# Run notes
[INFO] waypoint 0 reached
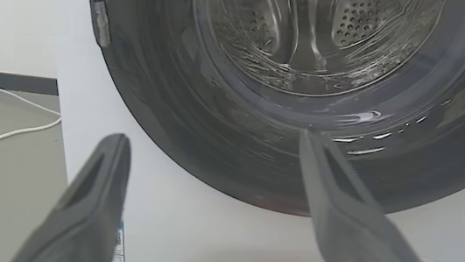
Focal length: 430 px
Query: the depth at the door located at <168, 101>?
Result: Maybe 47.7cm.
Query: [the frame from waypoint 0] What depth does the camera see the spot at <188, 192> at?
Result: The camera is 58.4cm from the spot at <188, 192>.
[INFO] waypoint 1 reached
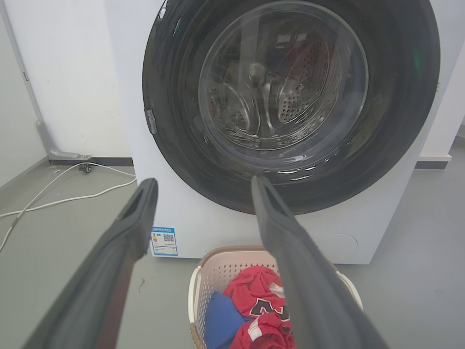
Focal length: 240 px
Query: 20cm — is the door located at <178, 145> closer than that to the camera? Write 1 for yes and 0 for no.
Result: 0
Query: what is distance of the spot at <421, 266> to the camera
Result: The camera is 72.2cm from the spot at <421, 266>.
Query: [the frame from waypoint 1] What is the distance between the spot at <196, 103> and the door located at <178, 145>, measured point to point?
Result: Best guess: 9.0cm.
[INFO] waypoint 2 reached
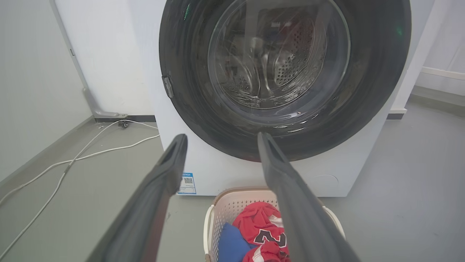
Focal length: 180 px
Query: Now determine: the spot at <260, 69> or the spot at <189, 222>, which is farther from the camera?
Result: The spot at <189, 222> is farther.
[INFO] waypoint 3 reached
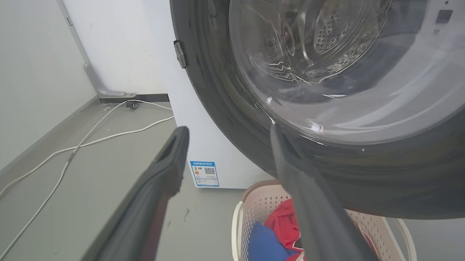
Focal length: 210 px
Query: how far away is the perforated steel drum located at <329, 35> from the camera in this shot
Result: Estimated at 37.9cm.
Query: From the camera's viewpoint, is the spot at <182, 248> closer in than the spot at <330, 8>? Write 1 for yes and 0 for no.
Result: 0
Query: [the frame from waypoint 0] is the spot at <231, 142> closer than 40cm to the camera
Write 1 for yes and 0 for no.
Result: 0
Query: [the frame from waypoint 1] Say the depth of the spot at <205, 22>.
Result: About 36.6cm from the camera.
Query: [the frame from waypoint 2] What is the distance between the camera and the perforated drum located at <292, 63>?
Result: Somewhere near 43.8cm.
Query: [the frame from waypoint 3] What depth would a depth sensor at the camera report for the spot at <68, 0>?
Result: Depth: 87.2cm.
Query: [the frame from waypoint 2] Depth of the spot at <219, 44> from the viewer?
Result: Approximately 39.7cm.
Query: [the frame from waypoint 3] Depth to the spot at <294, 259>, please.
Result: It's about 39.2cm away.
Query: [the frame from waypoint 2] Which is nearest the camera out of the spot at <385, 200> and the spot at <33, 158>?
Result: The spot at <385, 200>, it seems.
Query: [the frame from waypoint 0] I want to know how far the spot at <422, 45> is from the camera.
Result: It's about 49.6cm away.
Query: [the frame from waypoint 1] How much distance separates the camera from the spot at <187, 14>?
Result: It's about 35.4cm away.
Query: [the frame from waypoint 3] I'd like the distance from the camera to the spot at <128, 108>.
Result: It's roughly 116.5cm from the lens.
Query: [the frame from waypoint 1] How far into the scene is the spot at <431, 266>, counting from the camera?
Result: Around 72.3cm.
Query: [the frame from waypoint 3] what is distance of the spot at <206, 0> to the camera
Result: The spot at <206, 0> sits about 29.7cm away.
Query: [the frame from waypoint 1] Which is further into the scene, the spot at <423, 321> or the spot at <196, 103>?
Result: The spot at <423, 321>.
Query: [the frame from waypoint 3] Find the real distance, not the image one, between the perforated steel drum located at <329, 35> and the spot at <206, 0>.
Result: Just about 24.1cm.
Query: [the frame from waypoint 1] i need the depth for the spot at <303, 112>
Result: It's roughly 51.4cm from the lens.
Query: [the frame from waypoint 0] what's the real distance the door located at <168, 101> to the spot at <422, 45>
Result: Roughly 30.1cm.
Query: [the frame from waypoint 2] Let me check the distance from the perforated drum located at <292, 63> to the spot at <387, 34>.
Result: approx 18.7cm
